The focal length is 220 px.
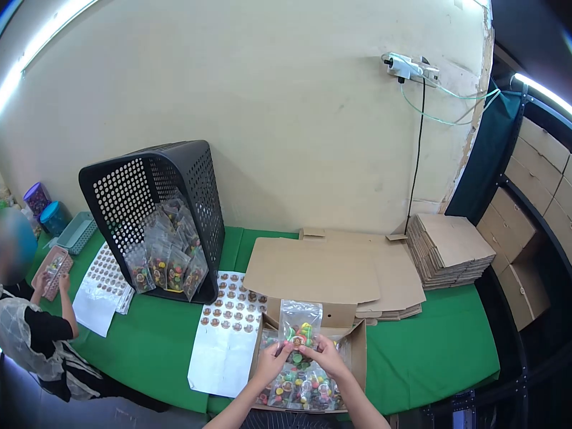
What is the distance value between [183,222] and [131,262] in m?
0.292

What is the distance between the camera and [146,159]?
2.566 feet

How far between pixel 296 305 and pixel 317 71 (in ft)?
2.342

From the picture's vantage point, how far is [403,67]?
1.564 ft

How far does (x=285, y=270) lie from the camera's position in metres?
0.786

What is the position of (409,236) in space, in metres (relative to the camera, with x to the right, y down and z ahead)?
(0.604, 0.103, 0.944)

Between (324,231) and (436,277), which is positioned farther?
(324,231)

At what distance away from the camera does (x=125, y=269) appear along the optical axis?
68.7cm

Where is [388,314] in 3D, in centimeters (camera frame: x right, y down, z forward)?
(37.6, 36.4, 68.0)

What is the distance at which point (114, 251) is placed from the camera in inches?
25.31

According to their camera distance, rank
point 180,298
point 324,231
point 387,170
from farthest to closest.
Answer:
1. point 324,231
2. point 387,170
3. point 180,298

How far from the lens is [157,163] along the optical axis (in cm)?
80.7

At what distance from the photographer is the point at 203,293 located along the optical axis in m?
0.709

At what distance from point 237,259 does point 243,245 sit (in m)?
0.084

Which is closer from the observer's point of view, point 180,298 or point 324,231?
point 180,298

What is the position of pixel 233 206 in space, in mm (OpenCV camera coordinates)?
(-239, -36, 983)

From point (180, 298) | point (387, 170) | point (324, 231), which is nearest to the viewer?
point (180, 298)

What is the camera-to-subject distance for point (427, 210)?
2.972ft

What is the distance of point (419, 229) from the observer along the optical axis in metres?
0.882

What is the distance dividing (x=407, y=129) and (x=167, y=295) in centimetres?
111.0

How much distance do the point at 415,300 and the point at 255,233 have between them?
776 mm

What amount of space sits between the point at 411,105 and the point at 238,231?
89.7cm
